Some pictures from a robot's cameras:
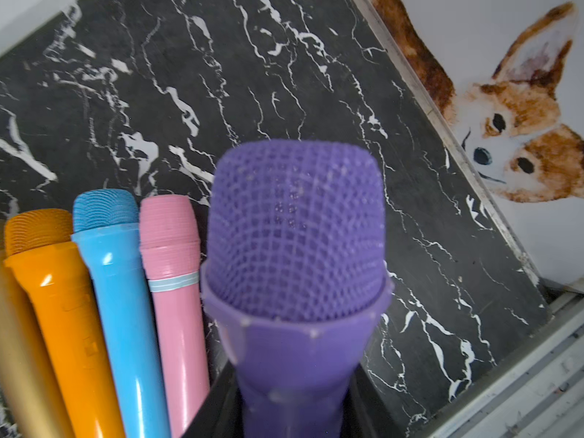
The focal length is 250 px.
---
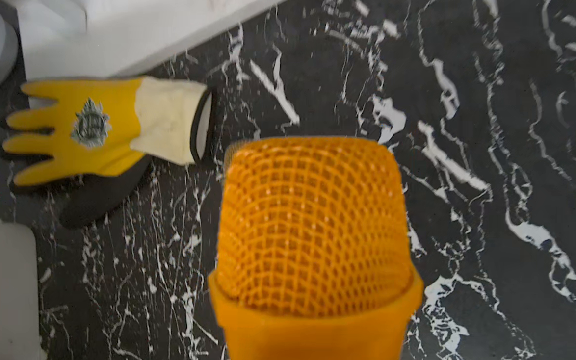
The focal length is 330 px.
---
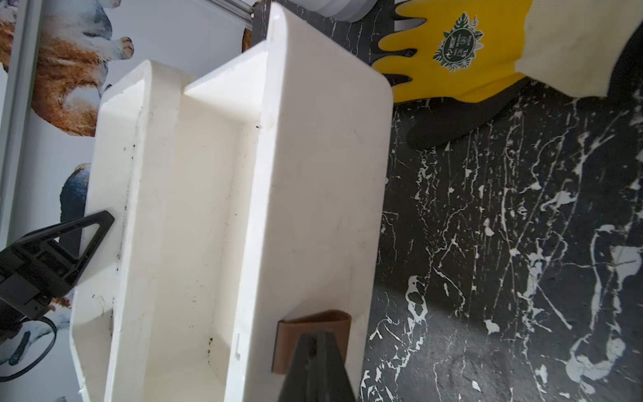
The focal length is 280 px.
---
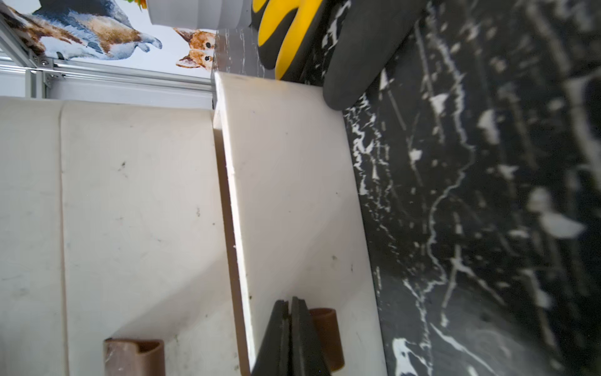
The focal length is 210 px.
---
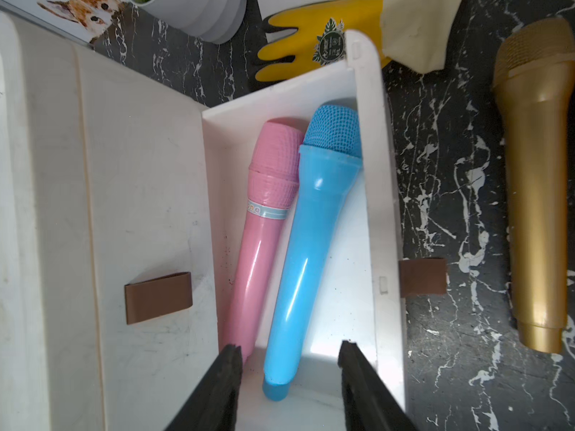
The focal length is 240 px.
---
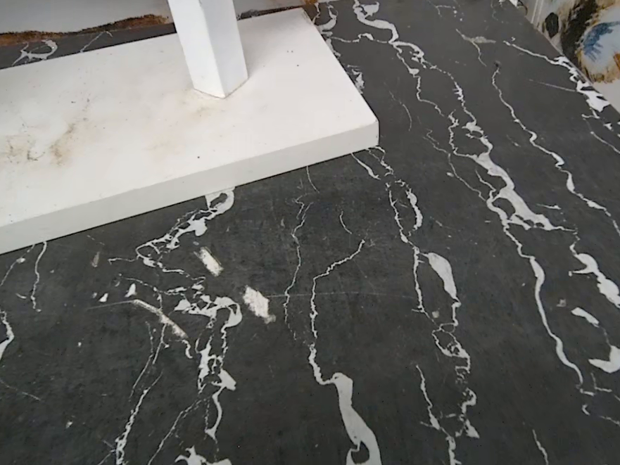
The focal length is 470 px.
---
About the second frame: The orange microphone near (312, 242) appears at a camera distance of 3 in.
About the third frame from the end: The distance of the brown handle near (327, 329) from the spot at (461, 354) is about 2 in.
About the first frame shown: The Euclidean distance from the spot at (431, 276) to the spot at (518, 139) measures 6 in.
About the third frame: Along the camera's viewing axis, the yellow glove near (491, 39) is 9 in out.
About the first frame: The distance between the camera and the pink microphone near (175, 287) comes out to 7 in.
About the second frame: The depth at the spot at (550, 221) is 9 in.
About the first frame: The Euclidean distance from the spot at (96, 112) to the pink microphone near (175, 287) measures 7 in.
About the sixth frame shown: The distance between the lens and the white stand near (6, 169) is 11 in.
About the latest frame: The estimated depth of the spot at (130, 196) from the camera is 10 in.
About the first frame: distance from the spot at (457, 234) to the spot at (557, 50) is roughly 6 in
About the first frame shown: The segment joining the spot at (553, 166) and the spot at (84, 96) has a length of 17 in.
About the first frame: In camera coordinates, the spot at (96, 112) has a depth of 9 in.
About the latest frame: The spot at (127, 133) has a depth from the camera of 11 in.
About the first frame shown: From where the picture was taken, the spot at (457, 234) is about 9 in away.
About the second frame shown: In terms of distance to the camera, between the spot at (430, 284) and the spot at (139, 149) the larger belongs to the spot at (139, 149).
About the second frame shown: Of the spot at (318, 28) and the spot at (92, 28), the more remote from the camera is the spot at (92, 28).
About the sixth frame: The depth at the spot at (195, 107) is 12 in.
